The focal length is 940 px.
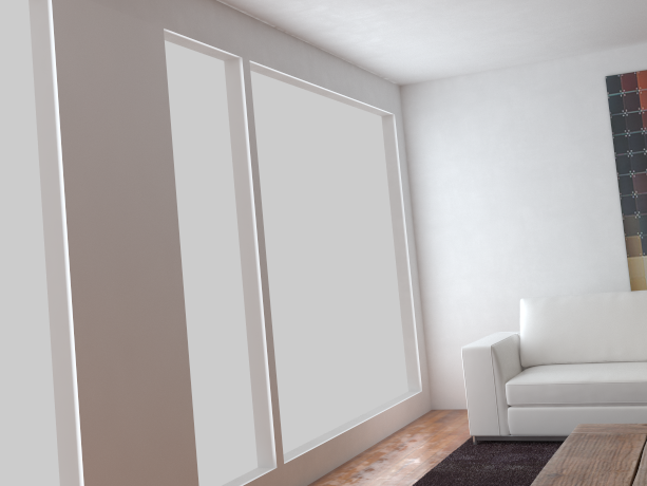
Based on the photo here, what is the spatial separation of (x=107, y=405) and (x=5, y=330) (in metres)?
4.93

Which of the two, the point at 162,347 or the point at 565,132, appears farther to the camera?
the point at 565,132

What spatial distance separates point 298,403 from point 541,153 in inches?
125

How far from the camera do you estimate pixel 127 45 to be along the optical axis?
149 inches

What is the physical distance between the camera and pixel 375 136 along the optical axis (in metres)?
8.88

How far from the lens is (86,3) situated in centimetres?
354

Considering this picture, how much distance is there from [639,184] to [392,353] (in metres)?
2.85

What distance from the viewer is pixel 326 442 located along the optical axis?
5.35 meters

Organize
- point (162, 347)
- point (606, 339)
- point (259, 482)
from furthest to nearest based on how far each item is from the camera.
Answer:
point (606, 339)
point (259, 482)
point (162, 347)

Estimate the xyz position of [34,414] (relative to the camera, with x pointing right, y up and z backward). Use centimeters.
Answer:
(-245, -146, -786)

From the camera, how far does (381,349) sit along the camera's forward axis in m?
8.65

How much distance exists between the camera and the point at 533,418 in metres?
5.59

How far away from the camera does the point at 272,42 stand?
5.17m

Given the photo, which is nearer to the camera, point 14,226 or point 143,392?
point 143,392

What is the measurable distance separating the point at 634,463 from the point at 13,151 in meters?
7.27

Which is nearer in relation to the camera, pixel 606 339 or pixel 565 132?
pixel 606 339

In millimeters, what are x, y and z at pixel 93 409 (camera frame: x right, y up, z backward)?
(-835, -604, -3379)

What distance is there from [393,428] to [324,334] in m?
2.37

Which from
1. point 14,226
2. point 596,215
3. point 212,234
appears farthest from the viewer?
point 212,234

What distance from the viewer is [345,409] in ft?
27.9

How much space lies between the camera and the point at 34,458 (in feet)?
25.4

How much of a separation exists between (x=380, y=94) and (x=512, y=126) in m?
1.02

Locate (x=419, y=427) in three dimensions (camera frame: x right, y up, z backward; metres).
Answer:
(0.65, -1.26, -6.58)
